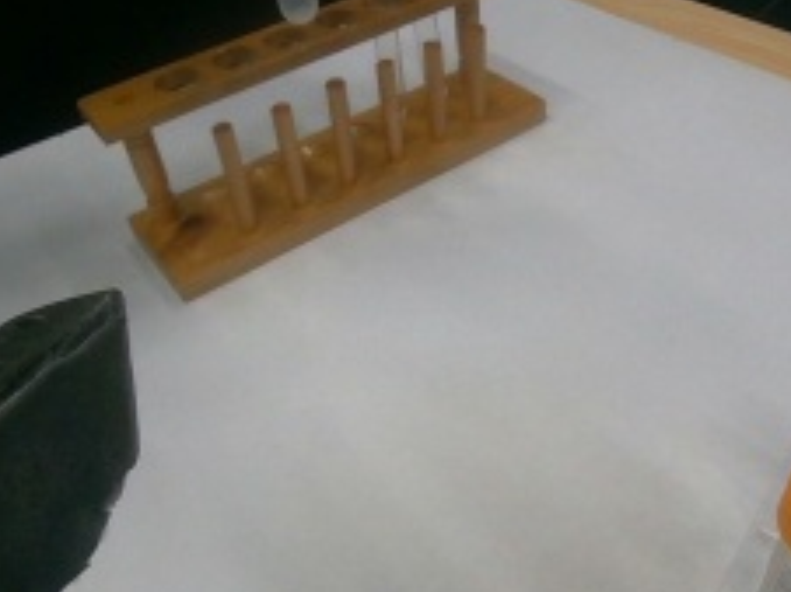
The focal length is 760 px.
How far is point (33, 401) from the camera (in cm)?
6.8
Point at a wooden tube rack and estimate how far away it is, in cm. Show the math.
Location: (211, 229)
Opposite edges: (144, 195), (484, 45)
Span in the image = √((484 − 144)² + (195 − 45)²) = 372 px
True span ≈ 20.2 cm
Depth = focal length × true span / span in the image = 760 × 20.2 / 372 = 41.3 cm
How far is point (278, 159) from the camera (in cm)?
42.8
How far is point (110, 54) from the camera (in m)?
1.123
